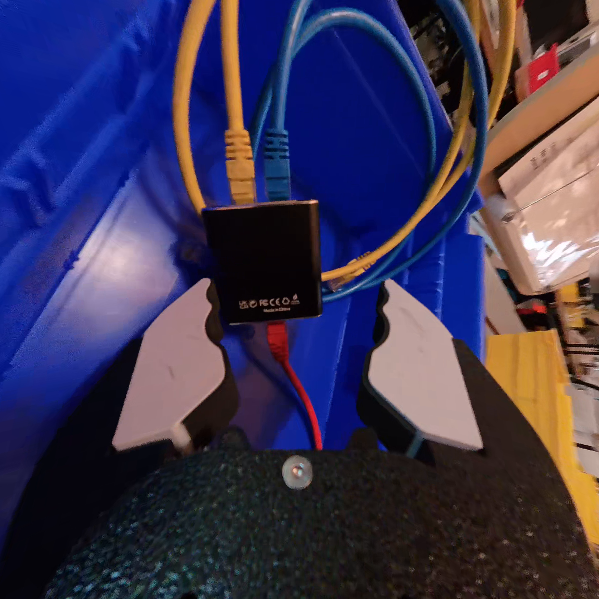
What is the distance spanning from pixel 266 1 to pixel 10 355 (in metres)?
0.189

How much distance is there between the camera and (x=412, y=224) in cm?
15.4

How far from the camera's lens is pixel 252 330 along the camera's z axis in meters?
0.165

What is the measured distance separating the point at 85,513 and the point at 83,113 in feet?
0.270

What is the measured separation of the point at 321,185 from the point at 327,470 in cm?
20.2

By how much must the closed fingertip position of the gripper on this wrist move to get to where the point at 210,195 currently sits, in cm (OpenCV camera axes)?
(-5.5, -5.3, 1.2)

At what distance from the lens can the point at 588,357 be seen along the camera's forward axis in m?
3.751

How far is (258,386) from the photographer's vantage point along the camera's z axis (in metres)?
0.166

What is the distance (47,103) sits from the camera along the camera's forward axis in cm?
4.5

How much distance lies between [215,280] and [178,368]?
5.7 cm

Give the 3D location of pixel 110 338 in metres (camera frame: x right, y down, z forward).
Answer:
(-0.087, 0.018, 0.116)

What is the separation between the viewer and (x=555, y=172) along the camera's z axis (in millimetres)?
219

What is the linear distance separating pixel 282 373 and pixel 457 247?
16.1cm

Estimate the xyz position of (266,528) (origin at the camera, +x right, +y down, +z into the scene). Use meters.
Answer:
(-0.006, 0.038, 0.042)

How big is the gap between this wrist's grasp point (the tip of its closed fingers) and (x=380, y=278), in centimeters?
7.9

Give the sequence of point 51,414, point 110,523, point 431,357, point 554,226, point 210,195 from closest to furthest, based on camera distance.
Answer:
point 110,523 < point 431,357 < point 51,414 < point 210,195 < point 554,226

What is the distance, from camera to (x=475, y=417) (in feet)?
0.205

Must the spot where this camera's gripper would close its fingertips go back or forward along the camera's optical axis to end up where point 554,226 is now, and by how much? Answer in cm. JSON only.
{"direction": "forward", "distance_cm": 12.7}

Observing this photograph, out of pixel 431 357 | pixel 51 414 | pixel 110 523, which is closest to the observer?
pixel 110 523

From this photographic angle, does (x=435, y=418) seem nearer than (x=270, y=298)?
Yes

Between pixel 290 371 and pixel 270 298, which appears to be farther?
pixel 290 371

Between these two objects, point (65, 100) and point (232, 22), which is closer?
point (65, 100)

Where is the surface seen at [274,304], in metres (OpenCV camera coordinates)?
(-0.013, 0.003, 0.128)

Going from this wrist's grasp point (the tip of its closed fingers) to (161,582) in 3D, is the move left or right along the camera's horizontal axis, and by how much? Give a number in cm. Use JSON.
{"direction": "left", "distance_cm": 2.0}

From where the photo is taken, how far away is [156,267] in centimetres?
13.1

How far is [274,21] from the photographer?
0.125 metres

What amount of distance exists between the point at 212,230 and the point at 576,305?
160.86 inches
